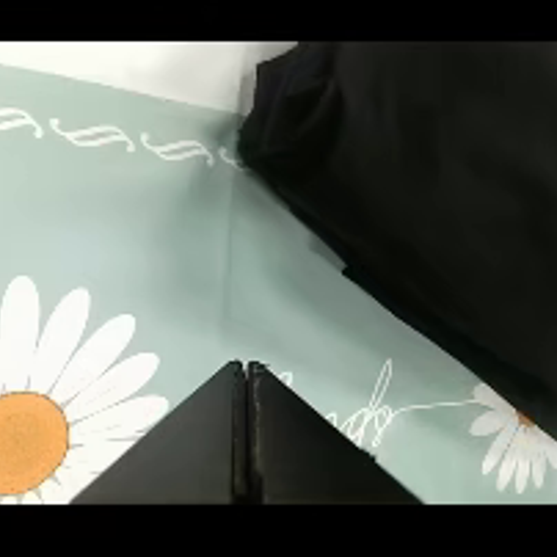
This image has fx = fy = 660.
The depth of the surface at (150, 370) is 26.4 cm.
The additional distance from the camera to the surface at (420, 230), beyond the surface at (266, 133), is 5.6 cm.
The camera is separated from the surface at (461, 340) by 36.9 cm.
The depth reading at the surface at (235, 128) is 27.7 cm.
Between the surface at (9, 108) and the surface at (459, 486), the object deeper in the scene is the surface at (459, 486).
